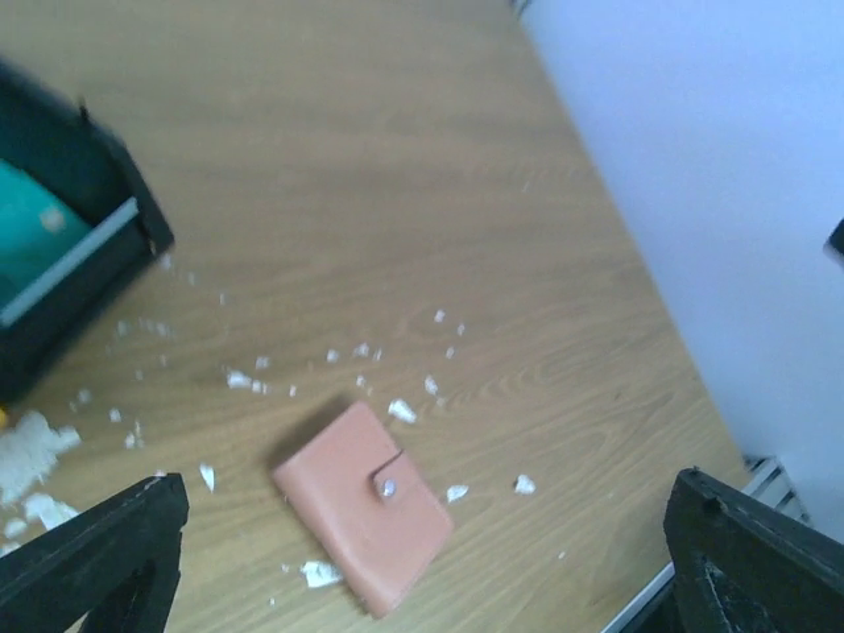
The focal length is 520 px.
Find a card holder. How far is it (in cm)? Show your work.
Position in the image: (352, 487)
Opposite edges: (317, 435), (418, 577)
Span in the image = √((418 − 317)² + (577 − 435)²) = 174 px
Real span ≈ 10.5 cm
Distance = focal length × real span ÷ span in the image = 520 × 10.5 ÷ 174 = 31.4 cm
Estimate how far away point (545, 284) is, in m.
0.516
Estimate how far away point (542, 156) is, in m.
0.607
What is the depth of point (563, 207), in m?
0.589
